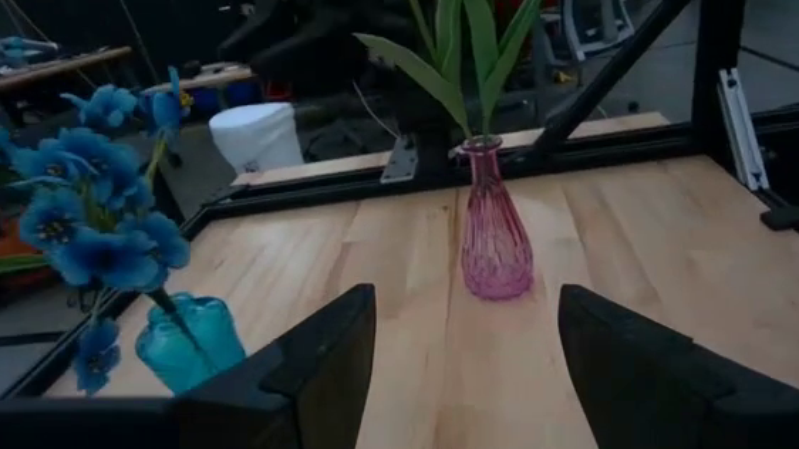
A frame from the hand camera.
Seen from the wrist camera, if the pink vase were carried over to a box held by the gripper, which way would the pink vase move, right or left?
left
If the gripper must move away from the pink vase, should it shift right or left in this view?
left
